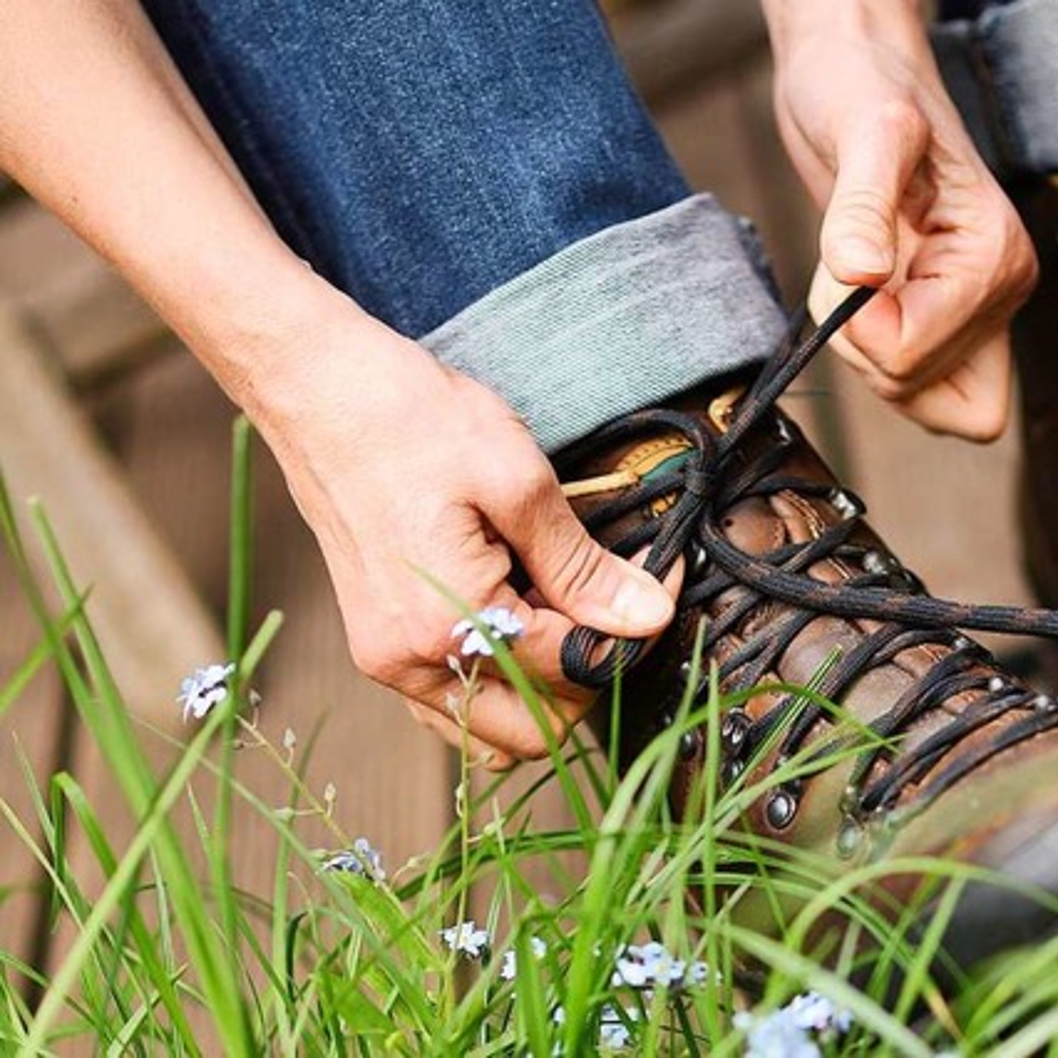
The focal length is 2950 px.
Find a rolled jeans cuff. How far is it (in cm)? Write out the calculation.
Pixel: (619, 321)
Edges: (465, 373), (766, 269)
Span in pixels = sqrt((766 - 465)**2 + (373 - 269)**2) = 318 px
Real span ~ 9.5 cm
Distance = focal length * real span / span in pixels = 2950 * 9.5 / 318 = 88.1 cm
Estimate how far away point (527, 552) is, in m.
0.83
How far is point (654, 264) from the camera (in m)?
0.88
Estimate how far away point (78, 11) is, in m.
0.85
